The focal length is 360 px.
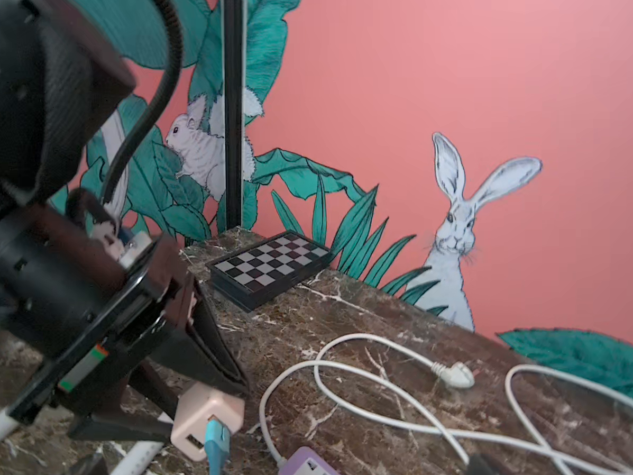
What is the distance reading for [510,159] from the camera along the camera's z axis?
600 mm

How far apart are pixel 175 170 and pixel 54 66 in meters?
0.69

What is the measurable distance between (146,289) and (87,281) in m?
0.03

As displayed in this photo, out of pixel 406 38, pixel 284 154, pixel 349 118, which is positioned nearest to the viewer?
pixel 406 38

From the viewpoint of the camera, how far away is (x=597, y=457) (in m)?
0.46

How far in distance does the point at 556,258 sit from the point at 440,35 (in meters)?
0.38

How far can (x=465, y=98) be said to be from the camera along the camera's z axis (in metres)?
0.61

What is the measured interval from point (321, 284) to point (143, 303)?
0.58m

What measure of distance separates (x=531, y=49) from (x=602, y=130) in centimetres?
14.1

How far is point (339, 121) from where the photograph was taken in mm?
734

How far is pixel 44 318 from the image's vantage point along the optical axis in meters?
0.15

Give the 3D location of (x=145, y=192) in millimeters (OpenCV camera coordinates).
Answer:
(-360, -85, 720)

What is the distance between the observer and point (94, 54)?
12.6 cm

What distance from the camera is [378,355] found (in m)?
0.57

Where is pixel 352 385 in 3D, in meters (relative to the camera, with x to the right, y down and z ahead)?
(0.051, 0.200, 0.505)

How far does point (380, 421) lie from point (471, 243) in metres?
0.35

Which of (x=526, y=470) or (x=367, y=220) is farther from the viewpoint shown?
(x=367, y=220)

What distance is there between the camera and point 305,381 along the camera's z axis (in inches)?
19.58

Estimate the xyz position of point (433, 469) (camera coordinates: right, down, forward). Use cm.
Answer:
(13.5, 25.4, 40.9)

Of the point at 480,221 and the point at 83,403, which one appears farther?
the point at 480,221

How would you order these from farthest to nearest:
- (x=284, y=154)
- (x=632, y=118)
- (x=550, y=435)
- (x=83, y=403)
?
(x=284, y=154) → (x=632, y=118) → (x=550, y=435) → (x=83, y=403)

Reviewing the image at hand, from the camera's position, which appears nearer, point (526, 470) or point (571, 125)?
point (526, 470)

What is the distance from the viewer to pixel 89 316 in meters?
0.16
